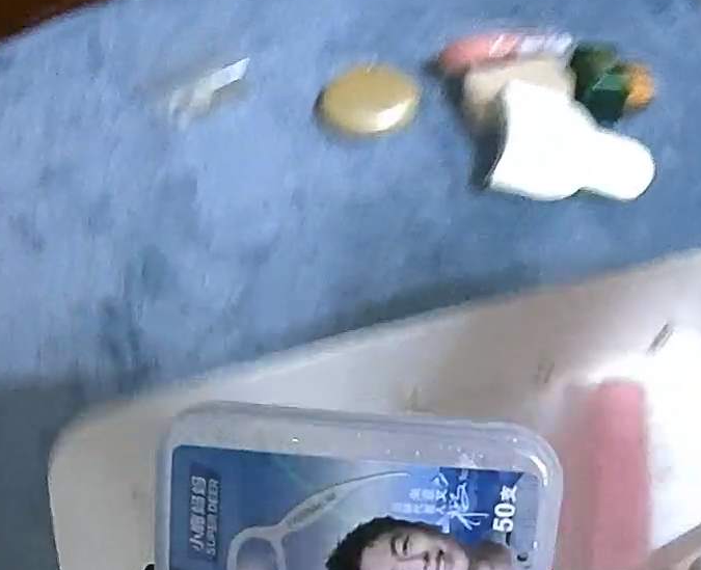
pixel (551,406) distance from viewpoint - 10.0 in.
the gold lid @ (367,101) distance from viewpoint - 13.0 in.
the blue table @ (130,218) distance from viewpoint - 12.8 in.
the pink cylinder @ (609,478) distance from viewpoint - 8.7 in.
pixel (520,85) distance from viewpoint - 12.5 in.
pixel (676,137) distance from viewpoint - 12.7 in.
